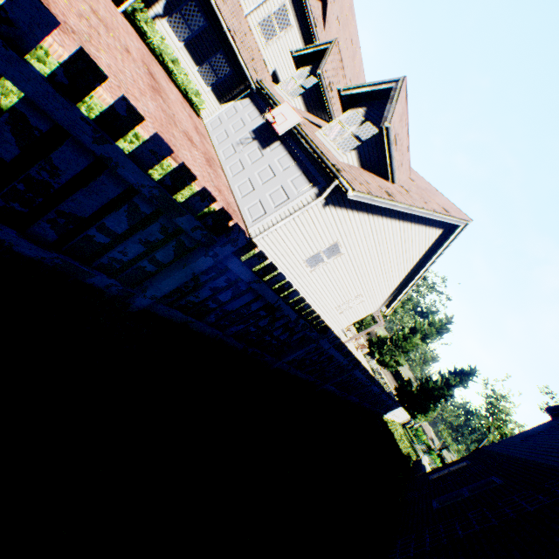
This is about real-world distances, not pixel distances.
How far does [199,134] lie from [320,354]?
1101 cm

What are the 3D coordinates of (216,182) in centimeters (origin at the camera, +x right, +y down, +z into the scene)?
(-215, -328, 951)

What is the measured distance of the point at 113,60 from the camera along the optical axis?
6.53 metres

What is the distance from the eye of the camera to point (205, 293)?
2617 mm

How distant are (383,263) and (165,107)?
10407 mm

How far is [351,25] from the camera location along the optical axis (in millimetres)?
17719

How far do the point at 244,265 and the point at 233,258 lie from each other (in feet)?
0.53

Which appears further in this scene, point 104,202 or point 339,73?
point 339,73

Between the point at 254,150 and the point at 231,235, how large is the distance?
1087 cm

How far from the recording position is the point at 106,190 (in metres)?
1.61

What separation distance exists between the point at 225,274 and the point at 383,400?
12.7m

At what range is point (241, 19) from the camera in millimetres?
12219

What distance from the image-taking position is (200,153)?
9.83 meters

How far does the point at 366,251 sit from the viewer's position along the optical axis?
11.7 meters

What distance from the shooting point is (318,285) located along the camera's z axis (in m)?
12.5

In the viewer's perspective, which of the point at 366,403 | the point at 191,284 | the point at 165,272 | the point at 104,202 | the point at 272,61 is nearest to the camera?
the point at 104,202

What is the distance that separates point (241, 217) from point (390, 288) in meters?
9.39

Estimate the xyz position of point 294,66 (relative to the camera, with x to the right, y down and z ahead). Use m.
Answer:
(0.76, -10.55, 13.87)

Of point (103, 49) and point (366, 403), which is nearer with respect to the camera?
point (103, 49)

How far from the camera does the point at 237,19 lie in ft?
39.3

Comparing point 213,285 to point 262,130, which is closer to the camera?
point 213,285

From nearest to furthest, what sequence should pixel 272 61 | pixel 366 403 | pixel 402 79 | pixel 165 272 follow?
pixel 165 272, pixel 402 79, pixel 366 403, pixel 272 61

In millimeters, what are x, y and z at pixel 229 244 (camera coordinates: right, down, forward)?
(-380, -267, 2113)
